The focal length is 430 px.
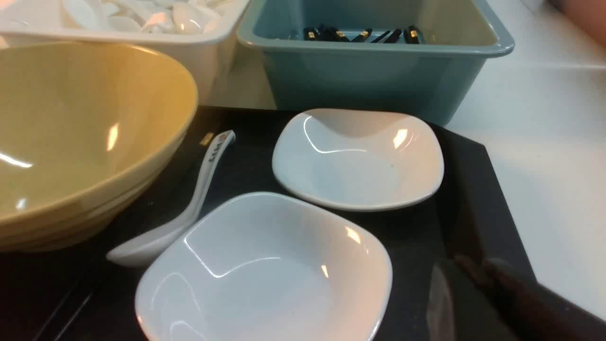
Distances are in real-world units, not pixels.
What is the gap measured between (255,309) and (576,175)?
0.30 meters

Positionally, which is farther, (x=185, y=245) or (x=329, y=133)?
(x=329, y=133)

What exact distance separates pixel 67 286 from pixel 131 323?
0.06 m

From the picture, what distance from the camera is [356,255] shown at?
256mm

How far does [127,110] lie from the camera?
352mm

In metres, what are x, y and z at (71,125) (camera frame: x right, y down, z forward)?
(-0.197, -0.044, 0.355)

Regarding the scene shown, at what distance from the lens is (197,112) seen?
0.42 metres

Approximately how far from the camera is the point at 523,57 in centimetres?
55.7

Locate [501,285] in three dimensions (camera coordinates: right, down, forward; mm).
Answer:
(42, 24, 97)

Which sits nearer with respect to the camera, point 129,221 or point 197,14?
point 129,221

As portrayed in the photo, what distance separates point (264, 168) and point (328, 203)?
10.2 cm

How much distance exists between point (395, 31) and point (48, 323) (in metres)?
0.51

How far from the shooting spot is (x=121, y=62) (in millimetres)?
345

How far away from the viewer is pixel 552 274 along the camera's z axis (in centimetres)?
29.1

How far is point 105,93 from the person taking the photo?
35.4 centimetres

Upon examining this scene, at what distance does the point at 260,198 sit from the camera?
0.903 ft

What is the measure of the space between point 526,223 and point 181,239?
251mm

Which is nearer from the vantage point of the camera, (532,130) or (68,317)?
(68,317)

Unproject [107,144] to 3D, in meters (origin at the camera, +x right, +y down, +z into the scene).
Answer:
(-0.170, -0.028, 0.359)

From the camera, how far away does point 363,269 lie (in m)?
0.25

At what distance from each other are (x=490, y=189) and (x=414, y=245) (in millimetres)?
66
